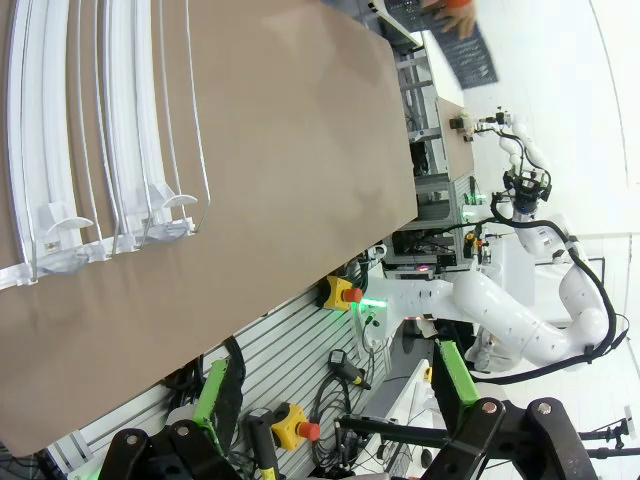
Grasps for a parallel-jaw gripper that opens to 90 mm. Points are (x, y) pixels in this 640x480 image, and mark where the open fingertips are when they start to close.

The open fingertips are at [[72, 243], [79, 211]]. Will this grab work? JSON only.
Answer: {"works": true}

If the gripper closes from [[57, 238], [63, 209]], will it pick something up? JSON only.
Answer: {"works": true}

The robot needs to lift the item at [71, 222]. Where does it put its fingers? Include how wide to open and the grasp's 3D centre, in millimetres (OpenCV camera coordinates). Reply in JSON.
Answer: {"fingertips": [[58, 209], [72, 244]], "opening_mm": 34, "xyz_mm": [-238, -29, 268]}

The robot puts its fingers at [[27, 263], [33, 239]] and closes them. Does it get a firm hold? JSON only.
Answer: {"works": false, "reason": "too_narrow"}

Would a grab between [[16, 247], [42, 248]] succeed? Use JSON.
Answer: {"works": true}

